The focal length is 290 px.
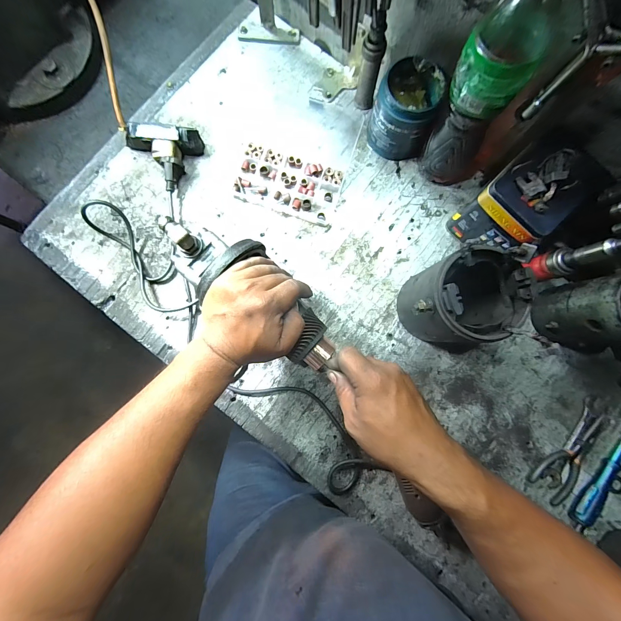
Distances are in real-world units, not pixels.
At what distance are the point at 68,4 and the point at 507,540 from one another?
944mm

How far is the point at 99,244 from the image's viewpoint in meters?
0.477

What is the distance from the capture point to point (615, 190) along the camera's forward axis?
346mm

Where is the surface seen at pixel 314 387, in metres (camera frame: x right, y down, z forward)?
(0.006, 0.121, 0.457)

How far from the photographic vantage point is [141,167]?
1.615 feet

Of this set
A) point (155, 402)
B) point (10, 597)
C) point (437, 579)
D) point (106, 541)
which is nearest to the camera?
point (10, 597)

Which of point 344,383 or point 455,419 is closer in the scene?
point 344,383

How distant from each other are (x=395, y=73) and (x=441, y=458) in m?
0.502

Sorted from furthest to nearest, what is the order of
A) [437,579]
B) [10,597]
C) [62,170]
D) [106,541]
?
1. [62,170]
2. [437,579]
3. [106,541]
4. [10,597]

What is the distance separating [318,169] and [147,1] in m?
0.501

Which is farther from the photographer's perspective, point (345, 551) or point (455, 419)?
point (455, 419)

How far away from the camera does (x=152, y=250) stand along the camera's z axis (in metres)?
0.478

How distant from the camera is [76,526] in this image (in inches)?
8.36

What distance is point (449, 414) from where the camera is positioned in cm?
46.0

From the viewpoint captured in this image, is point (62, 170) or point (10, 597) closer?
point (10, 597)

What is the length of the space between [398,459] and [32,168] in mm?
735

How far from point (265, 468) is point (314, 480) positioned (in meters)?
0.215

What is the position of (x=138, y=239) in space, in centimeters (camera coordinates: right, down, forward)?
(-28.2, -11.6, 47.6)

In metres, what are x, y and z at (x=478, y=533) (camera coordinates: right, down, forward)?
(0.147, 0.195, 0.256)

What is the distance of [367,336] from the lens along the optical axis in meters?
0.468

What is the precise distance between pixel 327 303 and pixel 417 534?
37.6 cm

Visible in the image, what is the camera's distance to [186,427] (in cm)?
28.5

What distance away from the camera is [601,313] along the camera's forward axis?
363 millimetres
